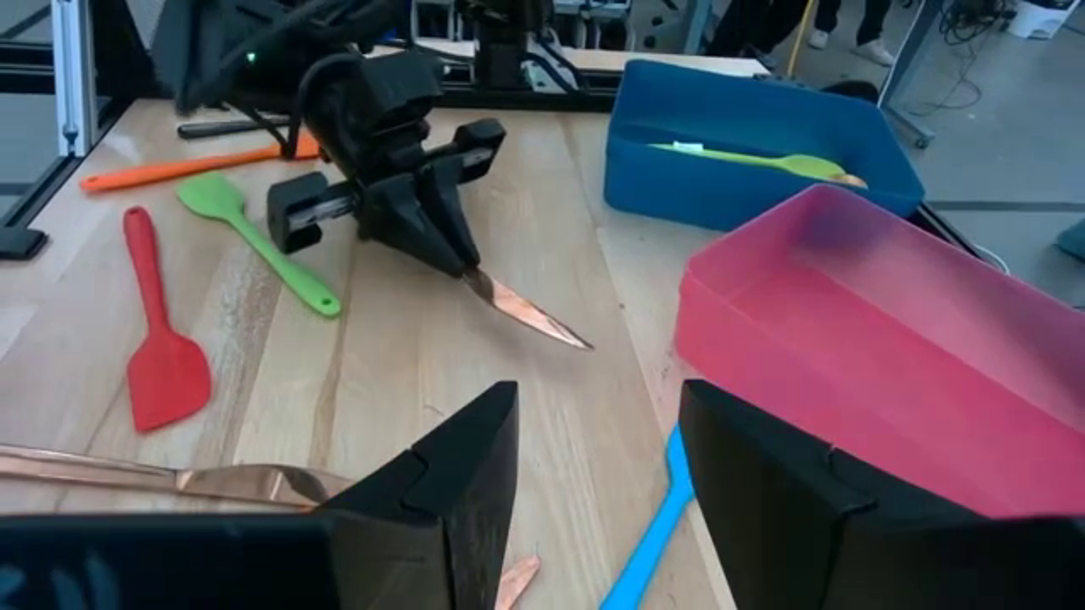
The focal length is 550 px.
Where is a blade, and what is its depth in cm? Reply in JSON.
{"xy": [495, 293], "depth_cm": 35.7}
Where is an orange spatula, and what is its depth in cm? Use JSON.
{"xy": [144, 175], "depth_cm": 43.4}
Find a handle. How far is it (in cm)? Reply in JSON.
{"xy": [646, 565], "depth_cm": 26.4}
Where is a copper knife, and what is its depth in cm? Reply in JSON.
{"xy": [268, 483], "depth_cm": 27.5}
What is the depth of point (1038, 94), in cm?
319.2
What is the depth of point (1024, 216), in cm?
222.6
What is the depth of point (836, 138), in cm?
55.4
